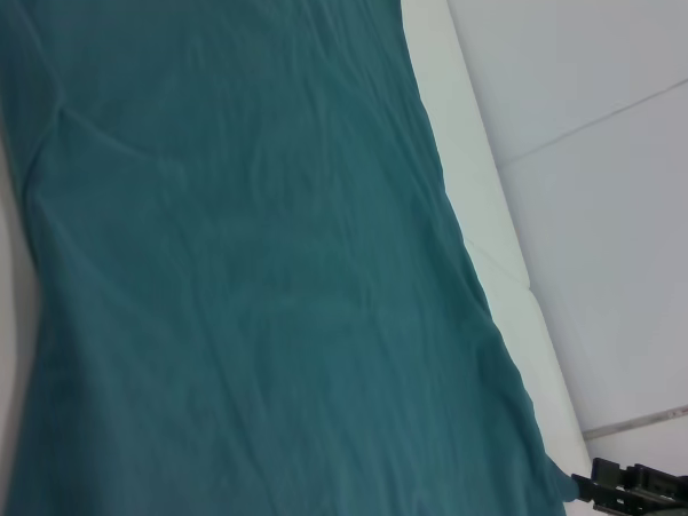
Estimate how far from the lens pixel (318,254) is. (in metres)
Roughly 0.404 metres from the viewpoint.

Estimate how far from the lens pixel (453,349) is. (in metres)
Roughly 0.543 metres from the viewpoint.

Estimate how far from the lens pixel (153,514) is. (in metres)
Roughly 0.225 metres from the viewpoint.

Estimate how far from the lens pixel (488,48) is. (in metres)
Roughly 1.048 metres from the viewpoint.

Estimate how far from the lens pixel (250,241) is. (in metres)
Roughly 0.344 metres from the viewpoint.

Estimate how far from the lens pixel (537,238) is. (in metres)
Roughly 0.925 metres from the viewpoint.

